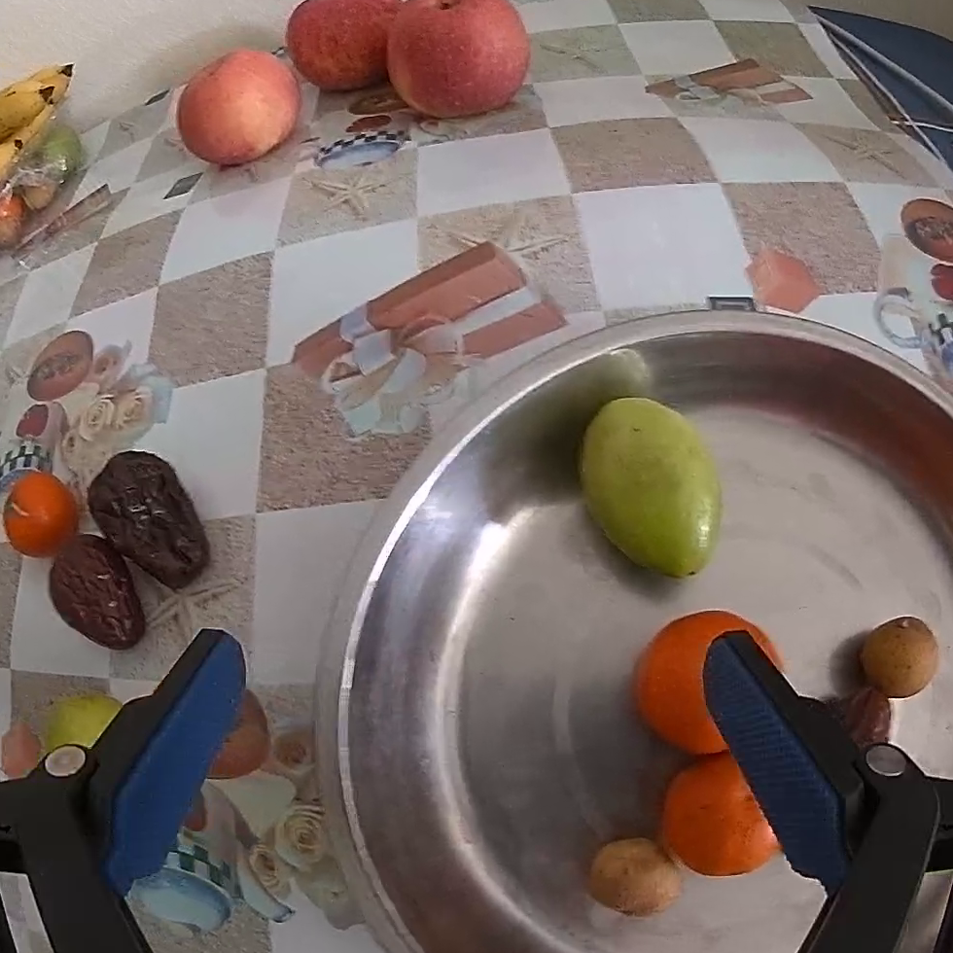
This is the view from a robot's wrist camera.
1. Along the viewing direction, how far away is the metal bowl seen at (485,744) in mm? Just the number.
165
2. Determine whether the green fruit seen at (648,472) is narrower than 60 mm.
yes
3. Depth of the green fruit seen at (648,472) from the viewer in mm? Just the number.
155
